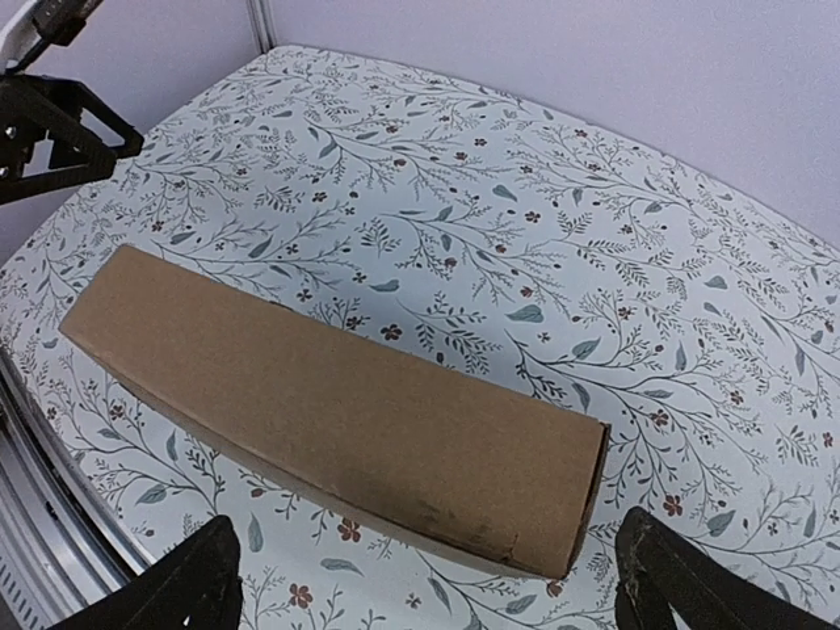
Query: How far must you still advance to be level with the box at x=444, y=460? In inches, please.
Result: approximately 2.0 in
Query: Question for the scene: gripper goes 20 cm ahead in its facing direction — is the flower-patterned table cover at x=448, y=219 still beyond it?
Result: yes
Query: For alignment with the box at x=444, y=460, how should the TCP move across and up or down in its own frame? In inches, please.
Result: right by 0.3 in, down by 0.8 in
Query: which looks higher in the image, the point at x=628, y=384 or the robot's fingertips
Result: the point at x=628, y=384
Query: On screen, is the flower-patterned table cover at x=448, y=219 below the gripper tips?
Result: no
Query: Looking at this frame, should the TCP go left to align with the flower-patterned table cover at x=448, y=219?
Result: no
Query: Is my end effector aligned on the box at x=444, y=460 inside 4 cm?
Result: yes
